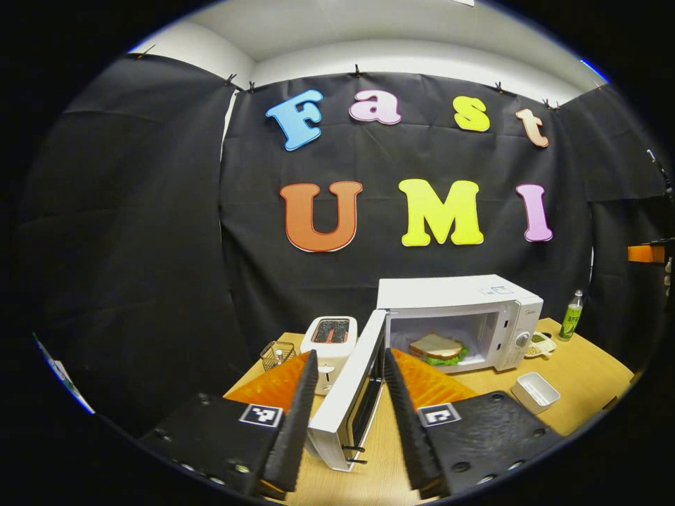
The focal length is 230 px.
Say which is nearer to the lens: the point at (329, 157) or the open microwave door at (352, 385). the open microwave door at (352, 385)
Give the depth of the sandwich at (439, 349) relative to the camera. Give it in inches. approx. 18.8 in
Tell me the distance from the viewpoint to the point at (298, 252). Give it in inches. approx. 32.5 in
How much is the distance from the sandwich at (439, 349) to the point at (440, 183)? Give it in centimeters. approx. 67.6 cm
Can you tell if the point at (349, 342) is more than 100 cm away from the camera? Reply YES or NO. NO
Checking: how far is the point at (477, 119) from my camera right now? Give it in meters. approx. 0.706 m
